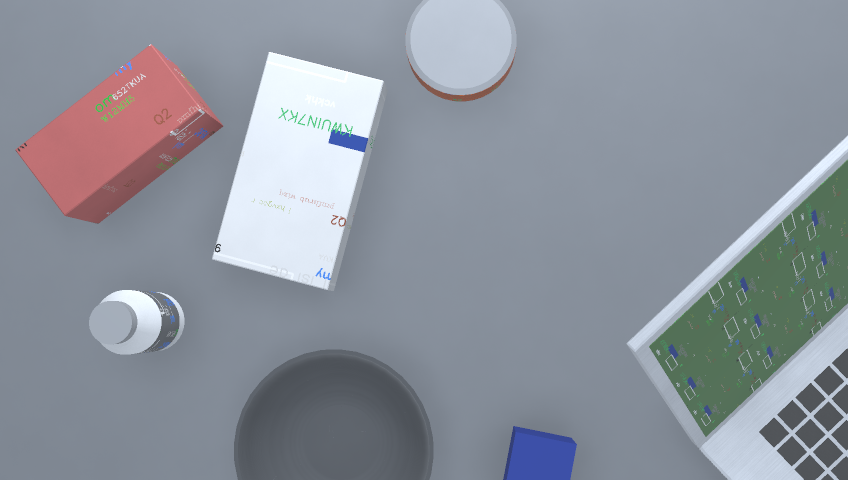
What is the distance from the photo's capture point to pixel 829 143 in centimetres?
87.7

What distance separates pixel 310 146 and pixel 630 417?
1.052 ft

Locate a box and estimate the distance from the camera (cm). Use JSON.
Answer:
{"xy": [119, 137], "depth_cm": 82.3}

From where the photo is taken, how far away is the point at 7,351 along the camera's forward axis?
89.3 centimetres

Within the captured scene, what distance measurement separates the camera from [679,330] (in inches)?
27.49

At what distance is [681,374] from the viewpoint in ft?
2.439

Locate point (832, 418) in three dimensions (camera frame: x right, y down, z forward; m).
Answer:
(0.307, 0.134, 0.850)

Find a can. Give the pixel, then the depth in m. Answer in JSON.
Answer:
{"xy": [461, 47], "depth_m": 0.858}

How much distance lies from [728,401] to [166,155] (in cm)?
45.9

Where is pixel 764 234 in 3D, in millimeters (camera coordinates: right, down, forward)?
(207, -3, 686)

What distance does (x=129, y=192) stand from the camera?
2.885 ft

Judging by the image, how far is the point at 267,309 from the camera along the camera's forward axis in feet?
2.908

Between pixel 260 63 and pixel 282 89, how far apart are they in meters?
0.055

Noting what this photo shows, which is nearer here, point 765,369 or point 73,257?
point 765,369

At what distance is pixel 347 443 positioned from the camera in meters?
0.873

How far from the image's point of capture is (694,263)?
2.871 feet

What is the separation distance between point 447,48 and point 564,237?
17.2 centimetres
